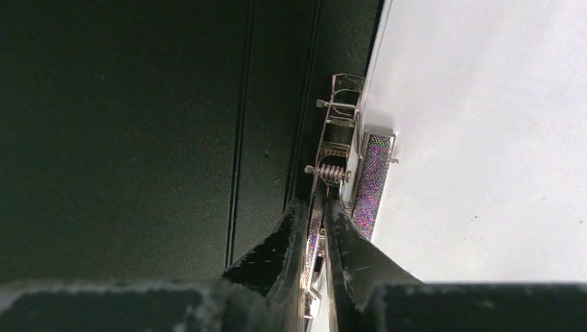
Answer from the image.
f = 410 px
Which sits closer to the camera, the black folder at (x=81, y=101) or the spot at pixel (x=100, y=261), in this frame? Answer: black folder at (x=81, y=101)
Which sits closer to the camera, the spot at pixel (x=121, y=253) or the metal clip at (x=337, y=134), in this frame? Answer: metal clip at (x=337, y=134)
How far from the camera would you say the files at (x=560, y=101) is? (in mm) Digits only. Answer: 143
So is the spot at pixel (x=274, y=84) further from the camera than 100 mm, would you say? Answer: yes
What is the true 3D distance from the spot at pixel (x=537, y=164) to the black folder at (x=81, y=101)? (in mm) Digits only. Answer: 174
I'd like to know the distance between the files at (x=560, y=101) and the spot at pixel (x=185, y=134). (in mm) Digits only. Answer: 138
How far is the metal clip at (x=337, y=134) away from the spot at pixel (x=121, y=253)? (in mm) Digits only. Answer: 109
